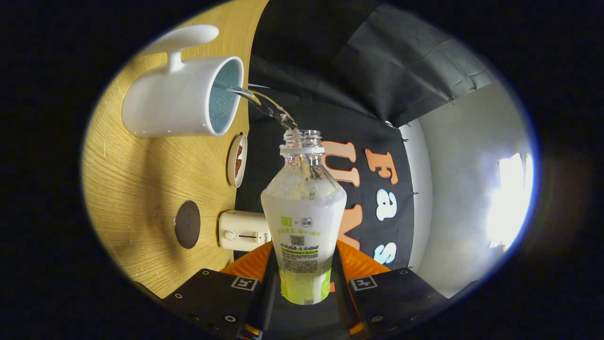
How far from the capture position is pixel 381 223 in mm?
849

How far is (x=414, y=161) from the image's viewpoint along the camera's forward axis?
1674 millimetres

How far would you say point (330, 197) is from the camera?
8.4 cm

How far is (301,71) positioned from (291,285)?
3.700 ft

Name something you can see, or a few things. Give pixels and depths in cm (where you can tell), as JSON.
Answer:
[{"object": "bottle", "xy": [303, 222], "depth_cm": 8.2}, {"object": "cup", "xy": [181, 101]}, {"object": "toaster", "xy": [242, 230], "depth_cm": 29.4}, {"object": "coaster", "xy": [188, 224], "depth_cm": 14.5}]

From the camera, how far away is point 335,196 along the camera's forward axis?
0.282 feet

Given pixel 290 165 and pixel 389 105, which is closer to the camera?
pixel 290 165

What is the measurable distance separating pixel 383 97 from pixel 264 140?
1013 millimetres

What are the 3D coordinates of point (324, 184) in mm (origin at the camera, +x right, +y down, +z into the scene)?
(10, 5, 88)

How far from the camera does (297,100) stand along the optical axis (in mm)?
970

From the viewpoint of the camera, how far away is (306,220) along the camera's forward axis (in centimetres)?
8.1

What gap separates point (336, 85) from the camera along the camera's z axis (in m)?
0.91

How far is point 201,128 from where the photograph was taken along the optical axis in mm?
62

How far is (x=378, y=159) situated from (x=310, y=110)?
63.1 cm

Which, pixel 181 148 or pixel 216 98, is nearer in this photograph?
pixel 216 98

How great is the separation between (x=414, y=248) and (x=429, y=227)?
0.58 m

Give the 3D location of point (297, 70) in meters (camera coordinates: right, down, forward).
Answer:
(-0.059, -0.785, 0.780)
